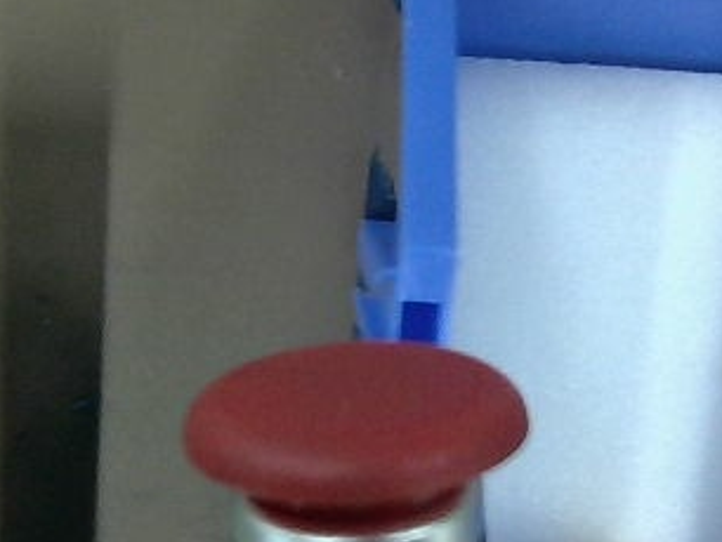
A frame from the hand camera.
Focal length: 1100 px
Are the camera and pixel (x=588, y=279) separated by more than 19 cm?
Yes
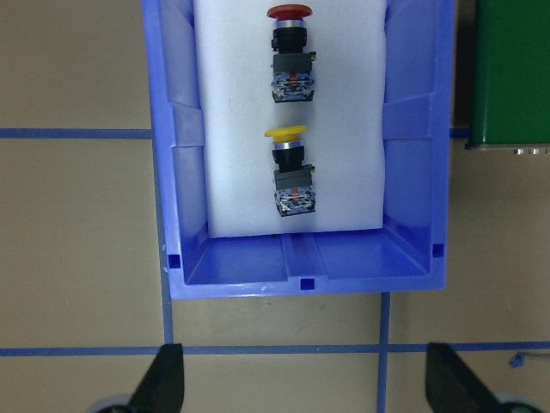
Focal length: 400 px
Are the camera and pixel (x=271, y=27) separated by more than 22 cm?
Yes
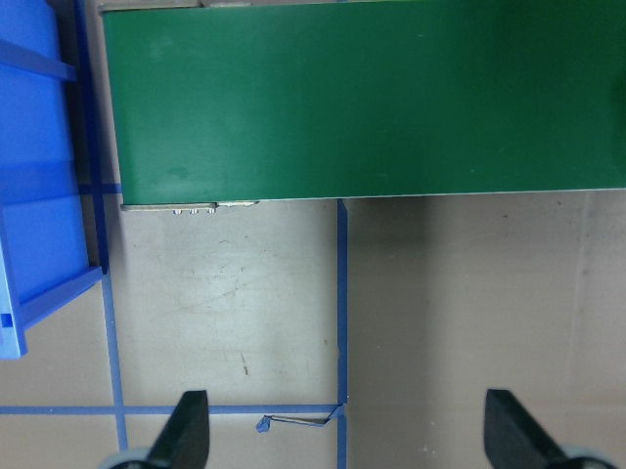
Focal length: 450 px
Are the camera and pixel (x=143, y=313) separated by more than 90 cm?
No
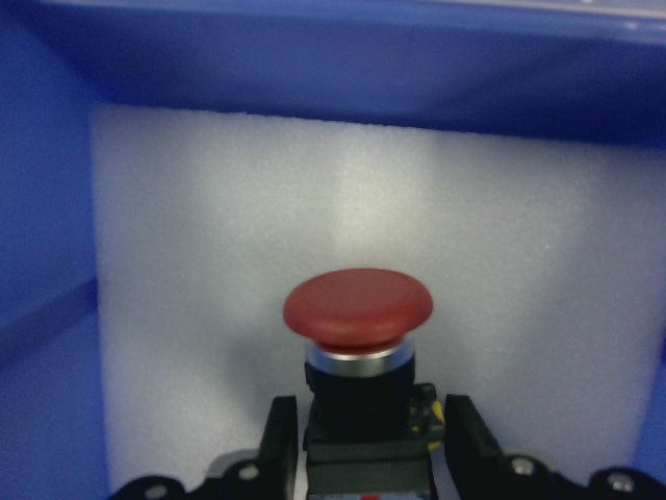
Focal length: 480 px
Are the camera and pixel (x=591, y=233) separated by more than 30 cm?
No
